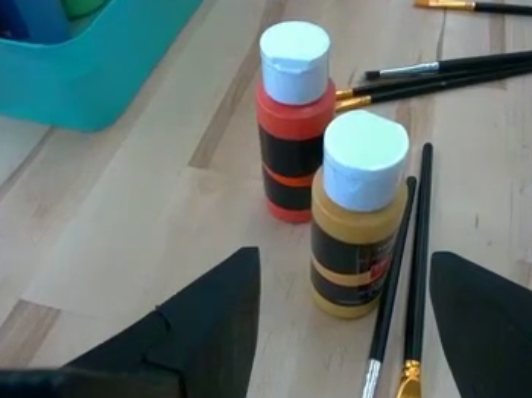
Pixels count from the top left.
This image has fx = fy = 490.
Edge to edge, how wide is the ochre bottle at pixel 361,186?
About 3.2 cm
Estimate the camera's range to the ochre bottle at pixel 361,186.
About 15.8 cm
